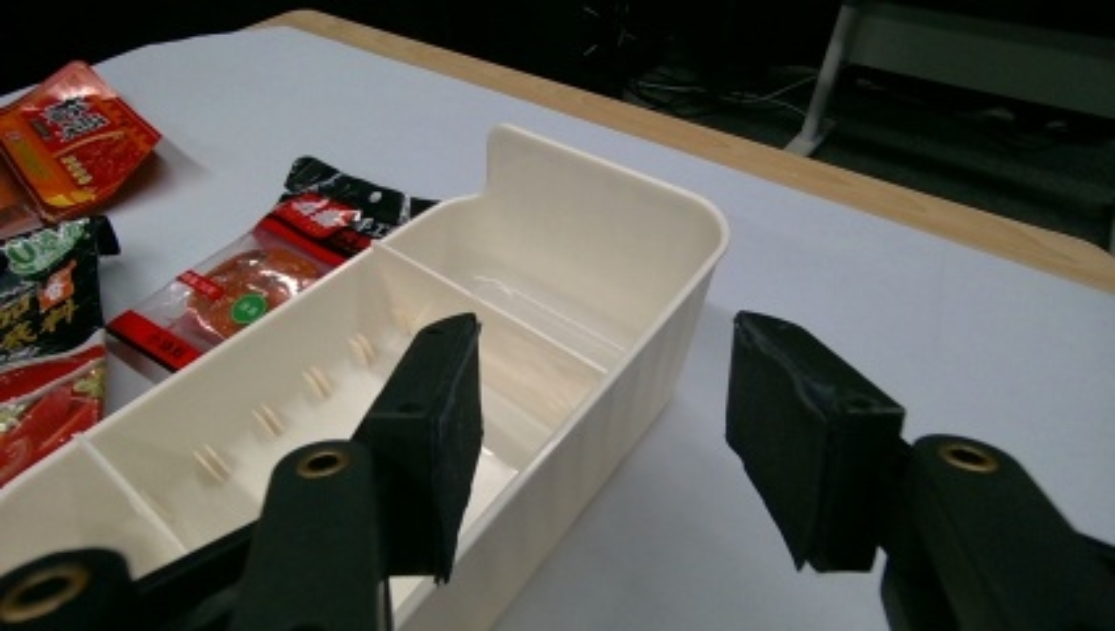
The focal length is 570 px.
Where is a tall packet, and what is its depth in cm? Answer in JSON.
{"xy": [335, 214], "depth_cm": 33.8}
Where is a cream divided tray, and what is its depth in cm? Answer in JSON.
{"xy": [574, 256], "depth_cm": 26.6}
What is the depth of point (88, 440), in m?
0.186
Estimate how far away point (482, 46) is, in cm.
160.3
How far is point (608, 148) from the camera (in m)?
0.408
